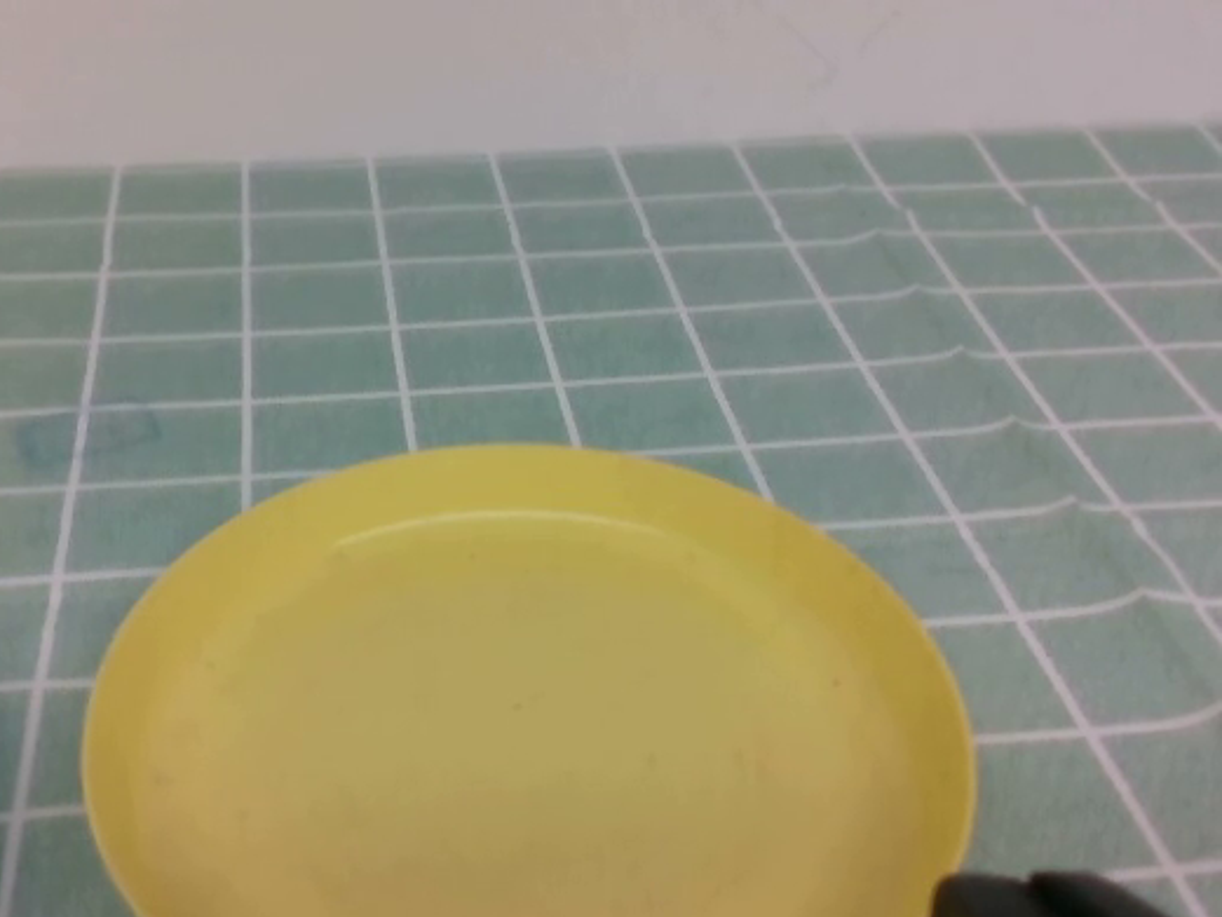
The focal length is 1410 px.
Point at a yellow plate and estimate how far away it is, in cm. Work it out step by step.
Pixel: (519, 749)
Endpoints: (83, 772), (974, 772)
Span in the image = 974 − 83 = 891 px
Actual span ≈ 18.6 cm
Depth = focal length × actual span ÷ span in the image = 1410 × 18.6 ÷ 891 = 29.4 cm
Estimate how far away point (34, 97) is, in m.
0.50
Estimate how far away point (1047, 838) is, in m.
0.31
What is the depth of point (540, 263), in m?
0.48
